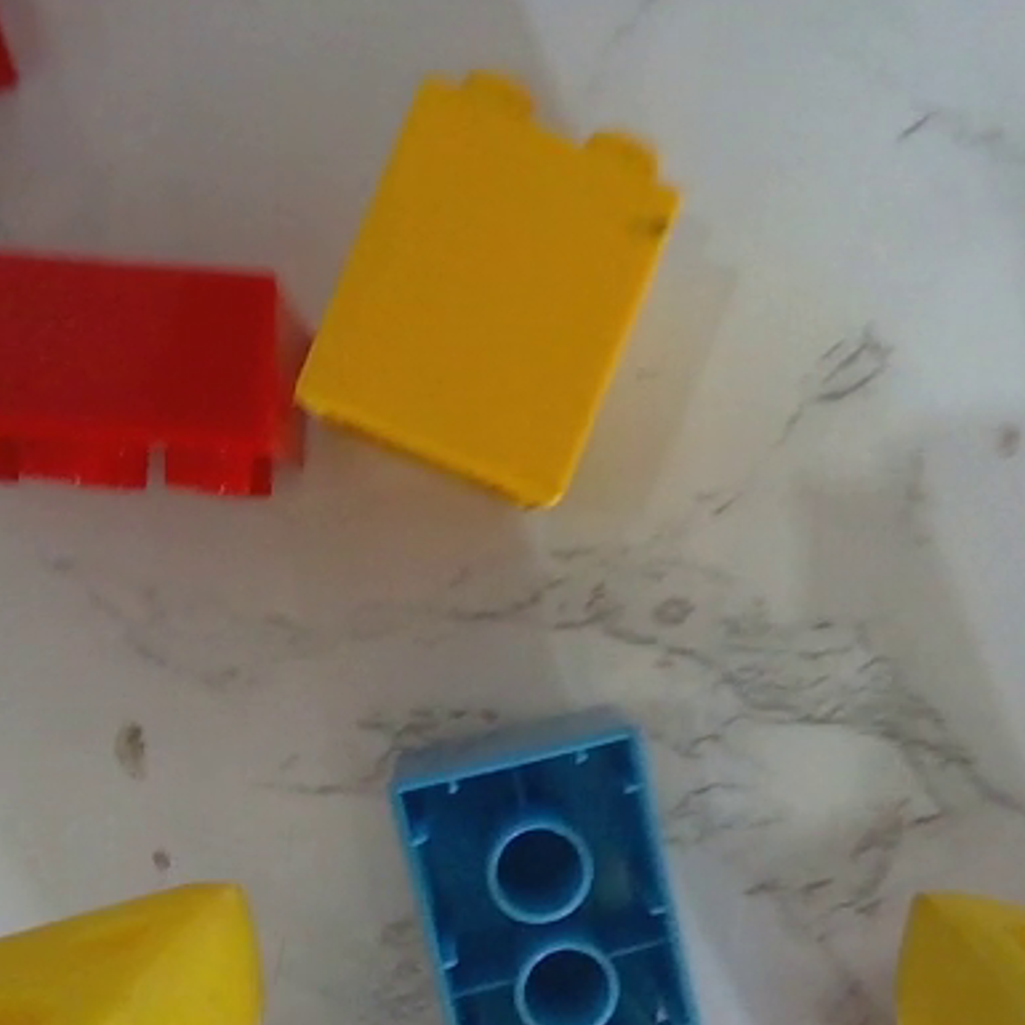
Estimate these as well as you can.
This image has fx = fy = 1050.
In relation to the red brick located at 46,363, is the yellow brick located at 488,286 right or left in the image?
A. left B. right
=> B
Someone wants to drag the upside-down blue lego located at 563,983 to the red brick located at 46,363. Do they drag it right or left in the picture?
A. left B. right
=> A
Compared with 2 centimetres, is the yellow brick located at 488,286 wider?
A. No B. Yes
=> B
which way does the red brick located at 46,363 move in the image to get to the upside-down blue lego located at 563,983, up or down?
A. down B. up
=> A
In the image, is the yellow brick located at 488,286 down or up with respect to the upside-down blue lego located at 563,983?
A. up B. down
=> A
